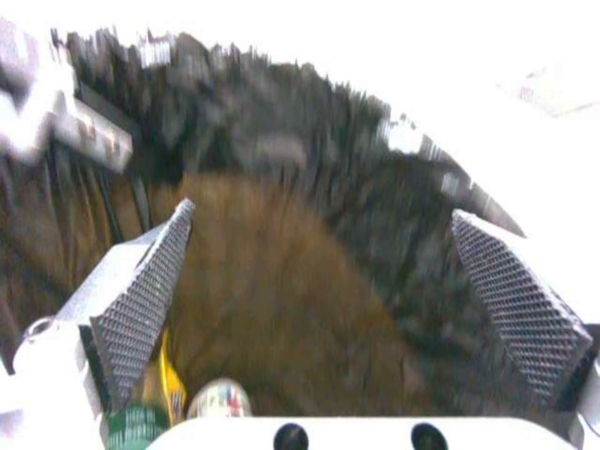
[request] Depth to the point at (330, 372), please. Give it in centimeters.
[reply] ~41.0 cm.
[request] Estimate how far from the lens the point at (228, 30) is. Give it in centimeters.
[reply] ~30.9 cm.
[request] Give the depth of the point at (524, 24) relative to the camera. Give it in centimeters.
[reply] ~37.3 cm.
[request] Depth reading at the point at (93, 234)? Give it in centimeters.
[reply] ~33.0 cm.
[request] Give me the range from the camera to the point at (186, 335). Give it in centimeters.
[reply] ~37.6 cm.
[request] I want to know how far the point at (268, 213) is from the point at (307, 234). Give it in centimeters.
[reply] ~5.6 cm.
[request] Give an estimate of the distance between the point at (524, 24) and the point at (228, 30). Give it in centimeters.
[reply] ~35.8 cm.
